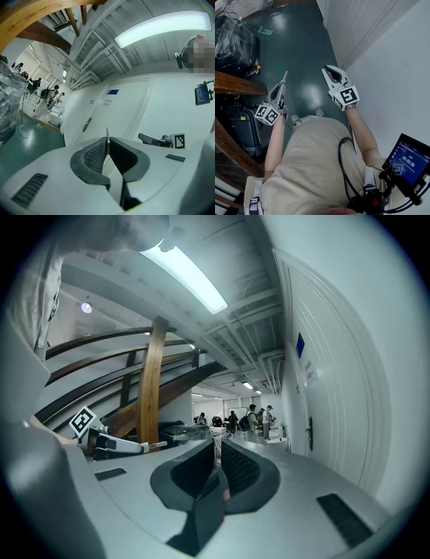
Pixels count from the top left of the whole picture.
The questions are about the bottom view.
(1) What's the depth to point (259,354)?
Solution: About 178.0 cm.
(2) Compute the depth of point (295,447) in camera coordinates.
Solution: 157.5 cm, roughly.
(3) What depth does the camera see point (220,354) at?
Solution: 192.9 cm from the camera.
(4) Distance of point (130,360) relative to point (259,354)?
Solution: It comes to 261.2 cm.
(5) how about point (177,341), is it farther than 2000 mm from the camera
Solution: Nope
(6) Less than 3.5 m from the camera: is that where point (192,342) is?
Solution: Yep
